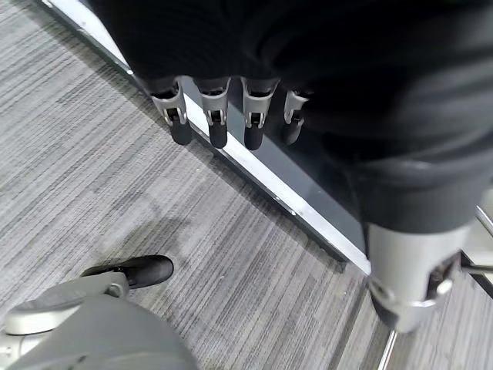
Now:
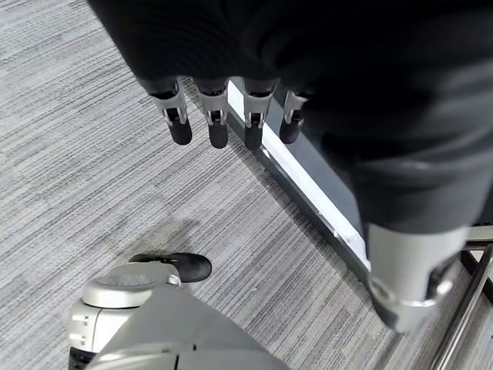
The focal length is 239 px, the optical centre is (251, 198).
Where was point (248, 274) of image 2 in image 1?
[213, 264]
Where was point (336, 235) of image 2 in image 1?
[290, 211]
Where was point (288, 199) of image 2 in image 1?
[242, 182]
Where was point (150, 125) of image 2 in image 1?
[76, 125]
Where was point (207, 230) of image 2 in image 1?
[163, 229]
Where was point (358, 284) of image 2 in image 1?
[320, 250]
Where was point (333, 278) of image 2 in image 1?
[296, 250]
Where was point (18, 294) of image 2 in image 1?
out of view
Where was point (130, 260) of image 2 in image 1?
[81, 275]
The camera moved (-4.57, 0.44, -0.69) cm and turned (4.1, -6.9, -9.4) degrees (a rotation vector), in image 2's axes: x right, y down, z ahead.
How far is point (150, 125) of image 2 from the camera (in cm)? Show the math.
Match in image 1: (76, 125)
Lens distortion: small
With the camera's turn undone = (76, 125) rotated by (-4.1, 6.9, 9.4) degrees = (131, 125)
Disparity in x = 131 - 150 = -19 px
Pixels from centre = 131 - 251 = -120 px
Depth = (focal length · move right - pixels from centre · move ahead) / disparity = (239 · (-4.57) - (-120) · (-0.69)) / (-19) = (-1092.23 - 82.8) / (-19) = -1175.03 / (-19) = 61.8 cm
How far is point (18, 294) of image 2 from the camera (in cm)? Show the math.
Match in image 1: out of view, so can't triangulate
Estimated depth ≈ 48.1 cm
